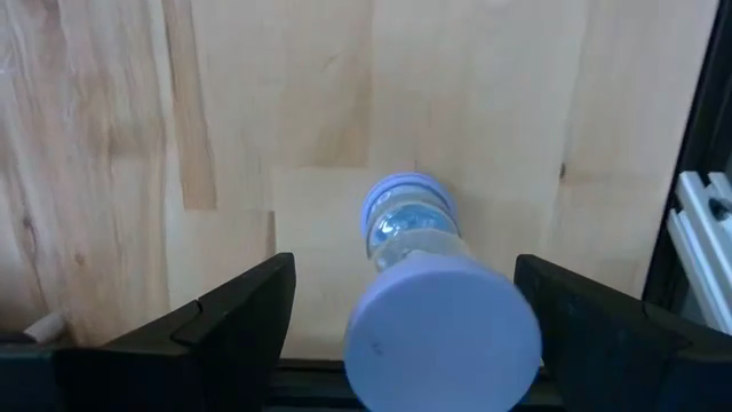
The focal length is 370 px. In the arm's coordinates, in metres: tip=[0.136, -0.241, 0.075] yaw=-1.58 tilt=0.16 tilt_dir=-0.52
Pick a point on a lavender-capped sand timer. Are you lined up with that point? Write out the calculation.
Lavender-capped sand timer: pixel (445, 333)
Where the gripper would land: (402, 273)
Gap right in the picture ≈ 0.004 m
Gap up in the picture ≈ -0.002 m
Picture right, in the arm's axes = (cos(yaw), sin(yaw)) = (cos(-1.58), sin(-1.58)) = (-0.009, -1.000)
Picture up, in the arm's axes = (-sin(yaw), cos(yaw)) = (1.000, -0.009)
Move = gap right × picture right + gap up × picture up = 0.004 × (-0.009, -1.000) + (-0.002) × (1.000, -0.009) = (-0.002, -0.004) m
Goal = tip + move = (0.136, -0.241) + (-0.002, -0.004) = (0.134, -0.245) m
Length of the move = √((-0.002)² + (-0.004)²) = 0.004 m
Lined up (within 0.02 m)? 0.004 < 0.02, so yes
